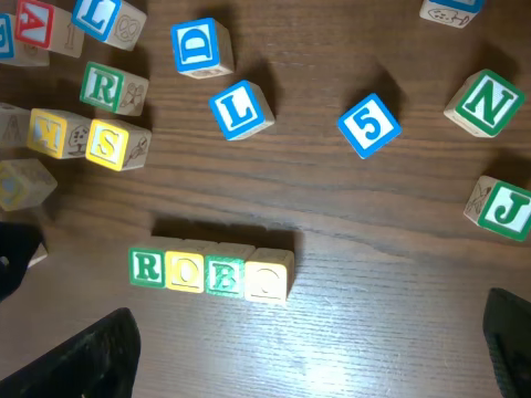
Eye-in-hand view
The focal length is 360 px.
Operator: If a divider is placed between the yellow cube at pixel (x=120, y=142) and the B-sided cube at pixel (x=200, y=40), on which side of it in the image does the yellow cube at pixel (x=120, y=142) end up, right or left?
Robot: left
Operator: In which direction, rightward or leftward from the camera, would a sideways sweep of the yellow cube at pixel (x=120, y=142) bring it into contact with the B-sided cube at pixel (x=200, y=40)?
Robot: rightward
